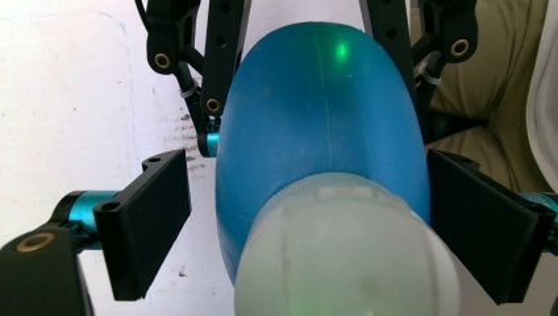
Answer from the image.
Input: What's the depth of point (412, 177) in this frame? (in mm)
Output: Approx. 82 mm
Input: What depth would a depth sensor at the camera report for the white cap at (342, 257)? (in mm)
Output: Approx. 54 mm
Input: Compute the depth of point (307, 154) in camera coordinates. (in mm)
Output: Approx. 76 mm
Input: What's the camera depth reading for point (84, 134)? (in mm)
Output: Approx. 320 mm
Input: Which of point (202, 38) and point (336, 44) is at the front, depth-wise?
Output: Point (336, 44)
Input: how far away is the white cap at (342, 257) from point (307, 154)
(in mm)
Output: Approx. 30 mm
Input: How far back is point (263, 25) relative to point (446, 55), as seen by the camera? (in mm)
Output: Approx. 179 mm
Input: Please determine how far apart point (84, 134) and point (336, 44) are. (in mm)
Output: Approx. 333 mm
